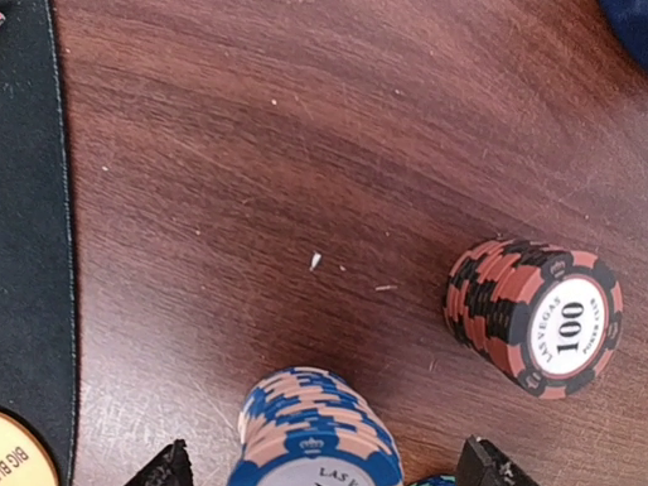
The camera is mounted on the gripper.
Operator: Quick one: the point at (506, 428) or the point at (63, 102), which is farther out from the camera?
Robot: the point at (506, 428)
Operator: The counter @ (293, 129) — depth? Answer in centimetres.
Robot: 12.5cm
Operator: If I'm looking through this camera, how far away is the point at (411, 399)? Answer in centimetres.
Robot: 13.6cm
Operator: Is the point at (33, 128) at a shallower depth than the point at (639, 482)? Yes or no?
Robot: yes
Operator: Calculate the distance from the point at (33, 128) to the counter @ (293, 129). Answer in centimetres.
Robot: 8.5cm
Operator: So how far away from us is the point at (22, 83) in this picture? Answer in centimetres.
Robot: 11.1cm
Operator: distance camera the point at (401, 419)
Answer in centimetres.
Robot: 13.6cm
